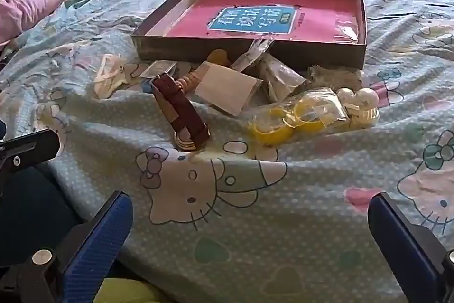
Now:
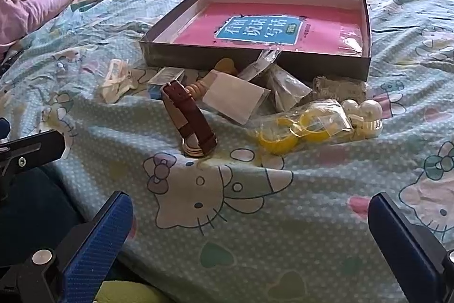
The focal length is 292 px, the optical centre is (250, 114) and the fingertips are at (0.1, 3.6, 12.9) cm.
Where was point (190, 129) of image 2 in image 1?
[182, 122]
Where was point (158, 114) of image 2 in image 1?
[151, 108]
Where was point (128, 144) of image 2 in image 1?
[120, 139]
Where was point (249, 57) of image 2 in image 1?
[242, 48]
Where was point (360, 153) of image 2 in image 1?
[356, 143]
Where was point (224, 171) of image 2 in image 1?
[216, 164]
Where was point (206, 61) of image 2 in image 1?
[199, 53]
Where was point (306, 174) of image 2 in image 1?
[301, 165]
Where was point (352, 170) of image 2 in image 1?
[348, 161]
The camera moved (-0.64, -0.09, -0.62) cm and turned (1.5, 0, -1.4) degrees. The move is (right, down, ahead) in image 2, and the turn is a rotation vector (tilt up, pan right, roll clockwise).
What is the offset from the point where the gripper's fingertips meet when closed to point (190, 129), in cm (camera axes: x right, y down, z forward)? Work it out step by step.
Match in image 1: (182, 122)
Lens distortion: small
With the camera's turn undone = (182, 122) rotated by (-1.5, 0, 1.4) degrees = (182, 128)
Disparity in x = 182 − 190 = -8 px, too small to triangulate
Depth by eye ≈ 27.2 cm
Right of the camera = (x − centre x) × depth ÷ focal length = (190 − 250) × 27.2 ÷ 292 = -5.6 cm
Down from the camera = (y − centre y) × depth ÷ focal length = (129 − 114) × 27.2 ÷ 292 = 1.4 cm
Offset = (right, down, depth) − fingertips = (-5.6, 1.4, 27.2) − (0.1, 3.6, 12.9) = (-5.7, -2.2, 14.3) cm
Between the fingers? no
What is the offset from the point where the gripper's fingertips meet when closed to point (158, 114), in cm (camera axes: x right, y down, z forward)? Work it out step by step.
Match in image 1: (151, 108)
Lens distortion: small
With the camera's turn undone = (151, 108) rotated by (-1.5, 0, 1.4) degrees = (151, 113)
Disparity in x = 151 − 158 = -7 px, too small to triangulate
Depth by eye ≈ 30.0 cm
Right of the camera ≈ -9.7 cm
Down from the camera ≈ 0.0 cm
Offset = (right, down, depth) − fingertips = (-9.7, 0.0, 30.0) − (0.1, 3.6, 12.9) = (-9.8, -3.6, 17.1) cm
Between the fingers? no
